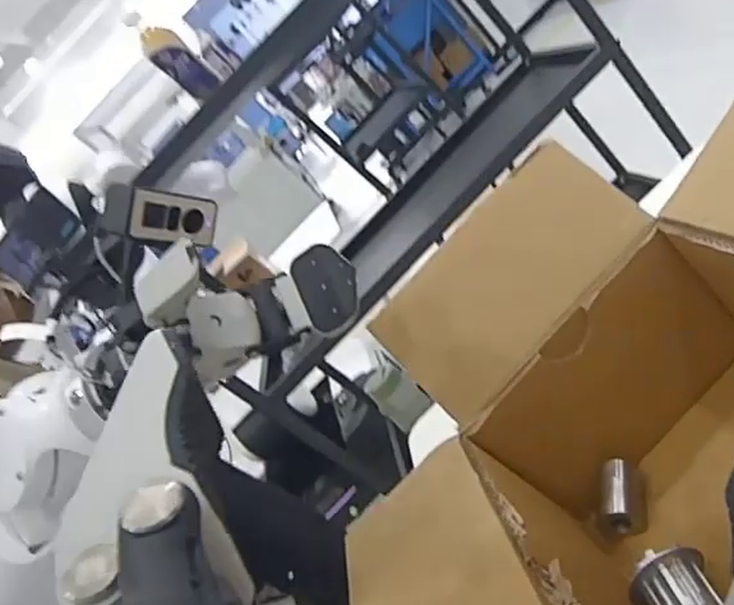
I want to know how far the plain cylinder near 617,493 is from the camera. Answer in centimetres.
46.9cm
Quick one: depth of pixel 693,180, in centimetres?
42.3cm
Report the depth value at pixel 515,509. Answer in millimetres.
404mm
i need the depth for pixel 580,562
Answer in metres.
0.408m
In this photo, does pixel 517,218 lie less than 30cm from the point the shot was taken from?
no
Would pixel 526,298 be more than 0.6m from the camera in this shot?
no
